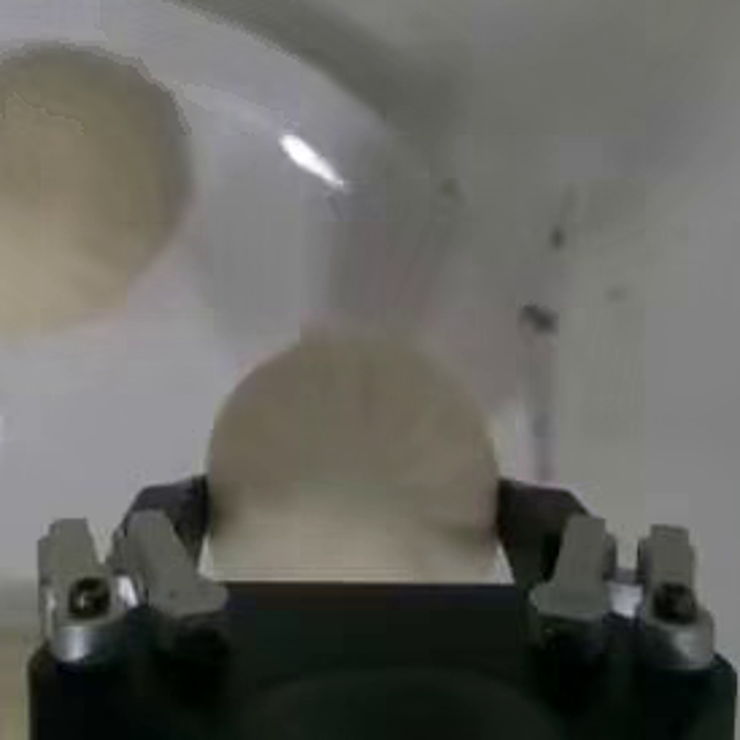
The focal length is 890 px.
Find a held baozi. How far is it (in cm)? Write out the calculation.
Pixel: (349, 460)
Opposite edges: (209, 459), (495, 459)
Size in pixels = 495 - 209 = 286 px
Physical size: about 7.3 cm
Depth = focal length * physical size / size in pixels = 890 * 7.3 / 286 = 22.7 cm
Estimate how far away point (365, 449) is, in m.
0.219
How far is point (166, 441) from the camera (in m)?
0.319
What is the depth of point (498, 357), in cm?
34.0
